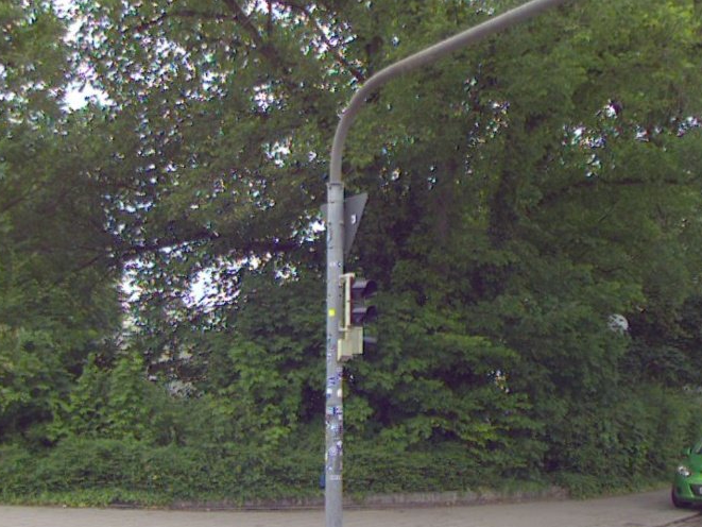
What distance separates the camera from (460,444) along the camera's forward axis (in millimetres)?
19078

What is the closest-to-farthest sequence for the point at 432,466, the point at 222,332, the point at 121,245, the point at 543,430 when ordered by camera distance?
the point at 432,466, the point at 222,332, the point at 543,430, the point at 121,245

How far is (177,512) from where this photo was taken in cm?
1441

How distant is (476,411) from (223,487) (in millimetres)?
5343

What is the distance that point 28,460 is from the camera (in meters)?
16.4

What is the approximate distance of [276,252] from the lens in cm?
2290

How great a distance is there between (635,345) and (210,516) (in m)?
19.9

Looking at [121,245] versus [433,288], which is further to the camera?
[121,245]

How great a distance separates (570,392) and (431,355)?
4033mm

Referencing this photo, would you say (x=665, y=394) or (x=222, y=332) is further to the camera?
(x=665, y=394)

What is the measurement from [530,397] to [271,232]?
21.7ft

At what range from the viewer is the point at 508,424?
796 inches

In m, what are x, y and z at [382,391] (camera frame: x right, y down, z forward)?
(0.59, 2.30, 19.63)

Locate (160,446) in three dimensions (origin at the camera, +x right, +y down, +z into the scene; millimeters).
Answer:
(-3103, 2851, 16624)

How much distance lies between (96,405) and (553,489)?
893 cm

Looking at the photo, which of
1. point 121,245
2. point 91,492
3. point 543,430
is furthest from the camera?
point 121,245

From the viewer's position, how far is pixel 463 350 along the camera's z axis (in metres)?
19.5

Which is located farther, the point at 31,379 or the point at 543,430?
the point at 543,430

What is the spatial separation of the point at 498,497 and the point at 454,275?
4633 millimetres

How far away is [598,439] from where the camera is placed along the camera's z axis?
22.0 m

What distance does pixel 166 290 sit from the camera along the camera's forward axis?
72.8 ft

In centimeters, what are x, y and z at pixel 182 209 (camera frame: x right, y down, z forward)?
(-350, -105, 2155)

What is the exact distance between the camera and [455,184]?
20868 mm
